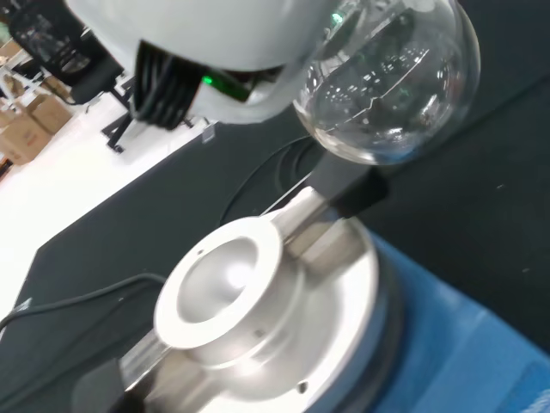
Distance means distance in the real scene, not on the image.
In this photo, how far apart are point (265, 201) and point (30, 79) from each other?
4.65m

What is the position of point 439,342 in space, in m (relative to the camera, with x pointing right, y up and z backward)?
(0.071, -0.059, -0.231)

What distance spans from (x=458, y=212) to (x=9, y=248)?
11.504 ft

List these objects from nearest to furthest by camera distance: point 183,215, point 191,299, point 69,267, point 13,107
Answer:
point 191,299 < point 183,215 < point 69,267 < point 13,107

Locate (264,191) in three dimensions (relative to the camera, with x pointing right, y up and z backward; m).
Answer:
(-0.013, 0.016, -0.533)

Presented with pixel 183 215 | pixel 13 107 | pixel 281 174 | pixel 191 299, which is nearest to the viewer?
pixel 191 299

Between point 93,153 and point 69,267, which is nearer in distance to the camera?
point 69,267

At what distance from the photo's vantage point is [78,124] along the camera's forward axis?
4.57m

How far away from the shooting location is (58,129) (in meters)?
4.86

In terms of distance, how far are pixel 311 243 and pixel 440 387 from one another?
0.278 ft

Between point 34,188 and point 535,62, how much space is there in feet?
13.39

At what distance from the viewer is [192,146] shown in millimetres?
729

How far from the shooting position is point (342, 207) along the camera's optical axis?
0.820 feet

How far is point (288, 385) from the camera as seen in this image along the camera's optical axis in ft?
0.73

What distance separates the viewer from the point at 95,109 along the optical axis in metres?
4.58

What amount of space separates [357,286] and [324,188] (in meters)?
0.05

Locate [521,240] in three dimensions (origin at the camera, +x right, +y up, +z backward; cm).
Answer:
(14.6, -2.0, -31.7)

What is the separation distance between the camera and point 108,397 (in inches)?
9.53

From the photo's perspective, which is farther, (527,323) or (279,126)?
(279,126)

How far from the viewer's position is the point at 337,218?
257mm

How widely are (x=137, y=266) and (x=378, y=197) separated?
39.1 cm

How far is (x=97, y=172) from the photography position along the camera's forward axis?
3381mm

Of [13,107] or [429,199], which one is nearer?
[429,199]
